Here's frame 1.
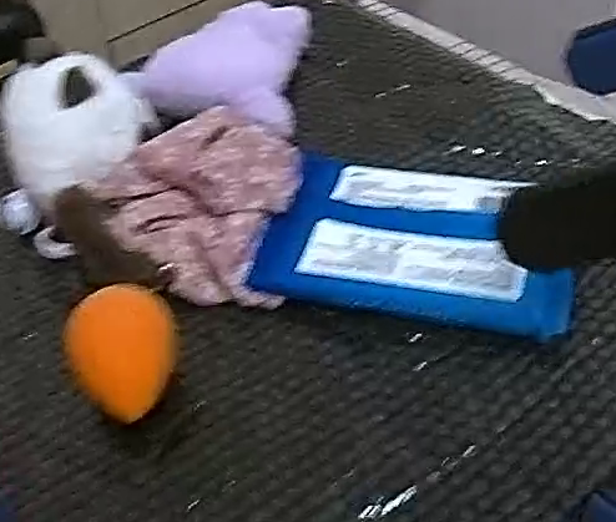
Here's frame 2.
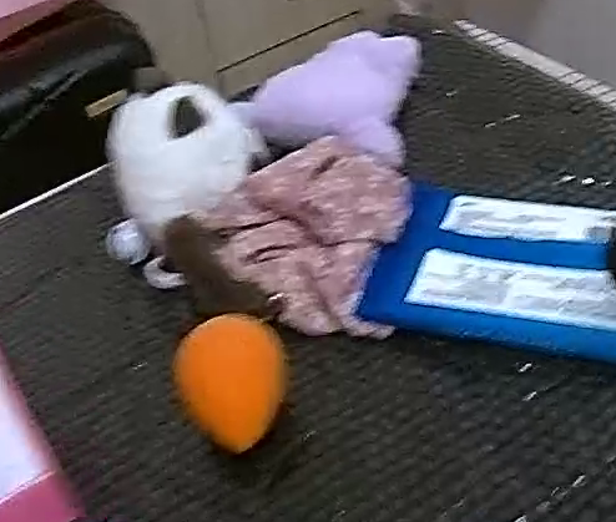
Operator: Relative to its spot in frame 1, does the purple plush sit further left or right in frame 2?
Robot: Right.
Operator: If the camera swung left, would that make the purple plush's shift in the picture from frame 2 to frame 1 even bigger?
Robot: No.
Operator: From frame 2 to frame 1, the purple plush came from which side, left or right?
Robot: Right.
